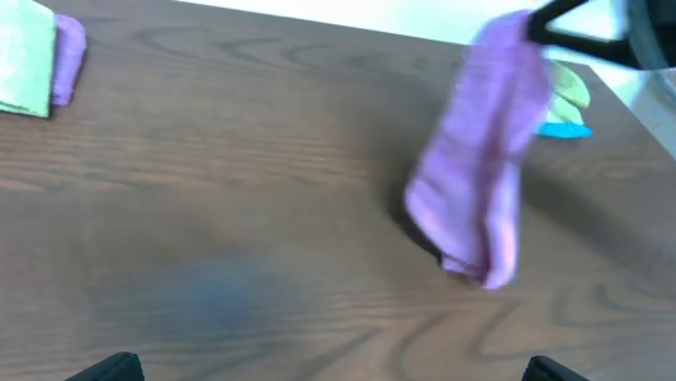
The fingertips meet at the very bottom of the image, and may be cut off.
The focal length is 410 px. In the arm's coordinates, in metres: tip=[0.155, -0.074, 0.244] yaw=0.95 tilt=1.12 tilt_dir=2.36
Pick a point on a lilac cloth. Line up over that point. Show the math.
Lilac cloth: at (483, 179)
Going straight down, the gripper lands: below the picture
Error right in the picture ≈ 0.183 m
Error up in the picture ≈ 0.222 m
Picture right, in the arm's axes = (cos(yaw), sin(yaw)) = (cos(0.95), sin(0.95)) = (0.582, 0.813)
Picture up, in the arm's axes = (-sin(yaw), cos(yaw)) = (-0.813, 0.582)
Move = error right × picture right + error up × picture up = 0.183 × (0.582, 0.813) + 0.222 × (-0.813, 0.582) = (-0.074, 0.278) m
Goal = tip + move = (0.155, -0.074) + (-0.074, 0.278) = (0.081, 0.204) m
Distance to move = √((-0.074)² + 0.278²) = 0.288 m
Lined up to begin with (within 0.02 m)? 0.288 ≥ 0.02, so no
